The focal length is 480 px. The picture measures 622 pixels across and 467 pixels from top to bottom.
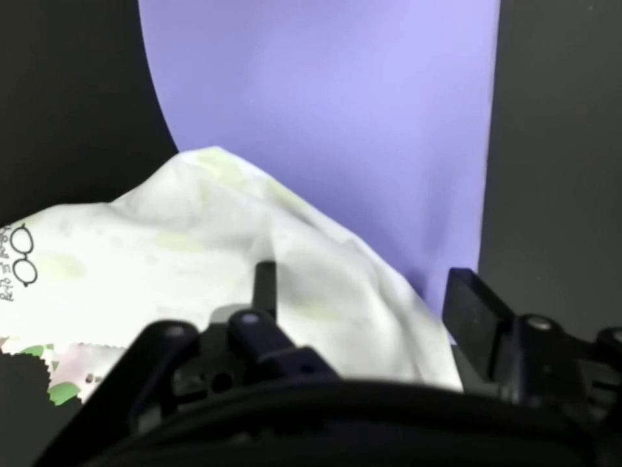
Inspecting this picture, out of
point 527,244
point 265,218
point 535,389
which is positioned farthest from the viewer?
point 527,244

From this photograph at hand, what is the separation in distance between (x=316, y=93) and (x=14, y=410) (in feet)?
0.63

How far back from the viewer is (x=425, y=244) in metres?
0.19

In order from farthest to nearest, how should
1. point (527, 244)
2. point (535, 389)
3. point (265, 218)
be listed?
point (527, 244), point (265, 218), point (535, 389)

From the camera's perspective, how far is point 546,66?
0.17m

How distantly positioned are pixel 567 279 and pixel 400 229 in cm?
6.9

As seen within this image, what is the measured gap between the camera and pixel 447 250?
0.616ft

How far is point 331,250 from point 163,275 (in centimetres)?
6.0

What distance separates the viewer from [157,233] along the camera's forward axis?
0.16m

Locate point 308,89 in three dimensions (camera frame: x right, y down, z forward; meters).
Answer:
(-0.001, -0.051, 0.169)

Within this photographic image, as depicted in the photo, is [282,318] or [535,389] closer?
[535,389]

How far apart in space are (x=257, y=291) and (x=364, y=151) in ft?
0.22

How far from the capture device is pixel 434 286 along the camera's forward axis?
0.19 metres

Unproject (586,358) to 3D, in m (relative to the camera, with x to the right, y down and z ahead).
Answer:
(0.067, 0.031, 0.121)

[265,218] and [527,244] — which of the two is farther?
[527,244]

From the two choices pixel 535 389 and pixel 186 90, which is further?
pixel 186 90

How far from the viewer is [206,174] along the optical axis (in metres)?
0.17

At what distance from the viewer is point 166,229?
0.534 feet

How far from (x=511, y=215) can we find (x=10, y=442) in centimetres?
24.1

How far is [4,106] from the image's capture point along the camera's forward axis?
0.17 meters

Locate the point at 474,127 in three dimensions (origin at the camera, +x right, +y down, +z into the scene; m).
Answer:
(0.058, -0.038, 0.175)

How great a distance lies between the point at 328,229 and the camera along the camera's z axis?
17.4 cm

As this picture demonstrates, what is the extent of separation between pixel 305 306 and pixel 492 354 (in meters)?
0.06
